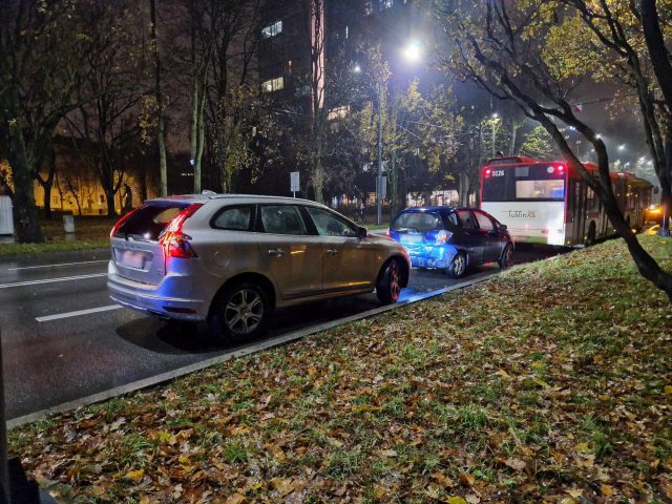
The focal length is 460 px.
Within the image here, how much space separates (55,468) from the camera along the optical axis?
2.98 meters

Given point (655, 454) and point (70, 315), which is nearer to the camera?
point (655, 454)

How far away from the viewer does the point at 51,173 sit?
37031 millimetres

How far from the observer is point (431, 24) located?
1312 centimetres

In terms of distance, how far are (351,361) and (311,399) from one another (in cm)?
101

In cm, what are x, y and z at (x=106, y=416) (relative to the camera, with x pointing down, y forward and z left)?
(131, 369, 183)

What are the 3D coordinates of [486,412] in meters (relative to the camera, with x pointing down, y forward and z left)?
(1.22, 3.52, -1.14)

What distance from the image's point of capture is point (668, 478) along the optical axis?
2.72 m

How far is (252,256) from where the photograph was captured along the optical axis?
584 centimetres

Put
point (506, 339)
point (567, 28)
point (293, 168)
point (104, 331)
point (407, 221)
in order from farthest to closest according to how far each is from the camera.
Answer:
point (293, 168) → point (567, 28) → point (407, 221) → point (104, 331) → point (506, 339)

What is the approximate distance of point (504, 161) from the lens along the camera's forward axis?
53.2 ft

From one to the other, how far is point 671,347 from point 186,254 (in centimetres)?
513

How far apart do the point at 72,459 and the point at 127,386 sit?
1275 millimetres

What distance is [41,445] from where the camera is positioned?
10.7ft

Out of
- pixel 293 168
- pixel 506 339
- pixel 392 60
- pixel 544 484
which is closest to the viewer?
pixel 544 484

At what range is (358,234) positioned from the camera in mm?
7445

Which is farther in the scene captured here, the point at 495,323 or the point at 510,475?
the point at 495,323

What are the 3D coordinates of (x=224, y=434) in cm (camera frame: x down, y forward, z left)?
(133, 339, 82)

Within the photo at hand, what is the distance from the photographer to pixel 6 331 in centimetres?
619

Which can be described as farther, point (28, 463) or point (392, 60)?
point (392, 60)

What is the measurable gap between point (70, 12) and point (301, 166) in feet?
84.2

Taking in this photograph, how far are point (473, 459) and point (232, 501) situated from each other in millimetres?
1512

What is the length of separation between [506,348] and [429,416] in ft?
6.13
